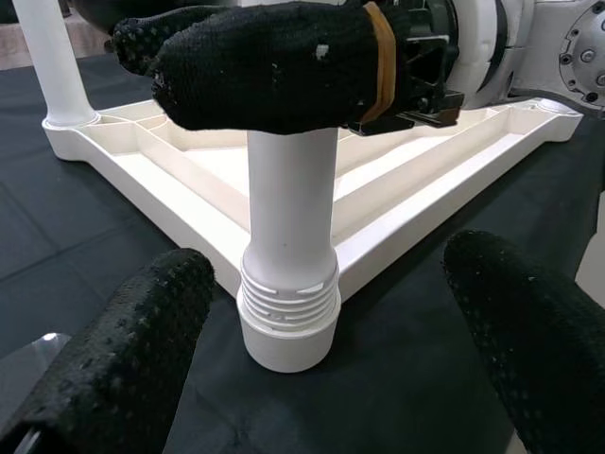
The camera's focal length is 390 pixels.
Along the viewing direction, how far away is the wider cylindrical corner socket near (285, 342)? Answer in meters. It's roughly 0.180 meters from the lens.
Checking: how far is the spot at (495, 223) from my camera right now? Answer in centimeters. Somewhere near 30.8 centimeters.
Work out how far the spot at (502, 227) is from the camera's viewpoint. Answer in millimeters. Looks like 304 millimeters.
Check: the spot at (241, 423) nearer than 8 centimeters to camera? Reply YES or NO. NO.
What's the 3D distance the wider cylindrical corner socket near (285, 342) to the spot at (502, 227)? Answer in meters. Roughly 0.215 meters in a straight line.
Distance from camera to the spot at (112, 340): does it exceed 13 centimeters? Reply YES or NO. NO.
